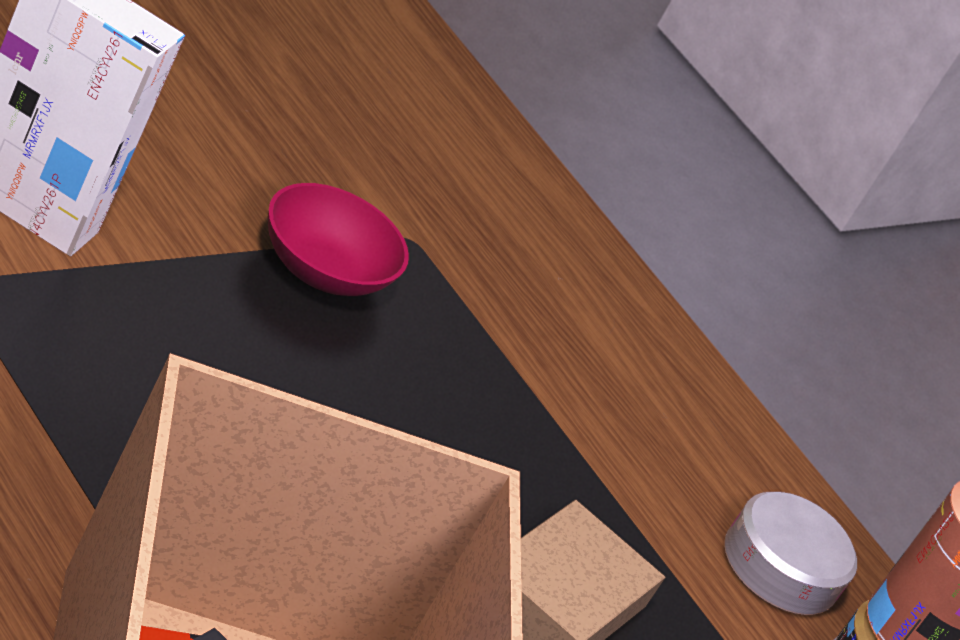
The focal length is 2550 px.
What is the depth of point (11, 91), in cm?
158.8
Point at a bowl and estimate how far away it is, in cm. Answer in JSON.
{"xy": [335, 239], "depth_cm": 175.7}
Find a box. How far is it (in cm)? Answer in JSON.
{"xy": [580, 578], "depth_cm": 155.8}
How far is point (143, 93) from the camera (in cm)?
155.8
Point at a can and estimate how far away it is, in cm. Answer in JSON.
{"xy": [790, 553], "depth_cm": 166.0}
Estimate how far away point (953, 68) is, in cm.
352.5
